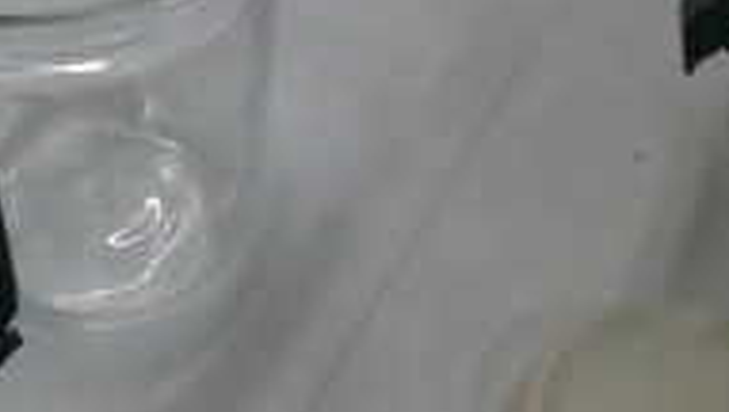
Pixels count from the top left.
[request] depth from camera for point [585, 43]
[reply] 295 mm
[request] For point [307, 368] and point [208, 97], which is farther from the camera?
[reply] point [208, 97]
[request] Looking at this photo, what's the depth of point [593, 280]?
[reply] 232 mm
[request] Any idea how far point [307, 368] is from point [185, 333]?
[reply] 32 mm
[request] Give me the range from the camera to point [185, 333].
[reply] 206 mm
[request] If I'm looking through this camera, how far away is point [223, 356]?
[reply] 203 mm
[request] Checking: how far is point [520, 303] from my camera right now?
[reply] 224 mm
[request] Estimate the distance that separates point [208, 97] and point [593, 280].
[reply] 126 mm
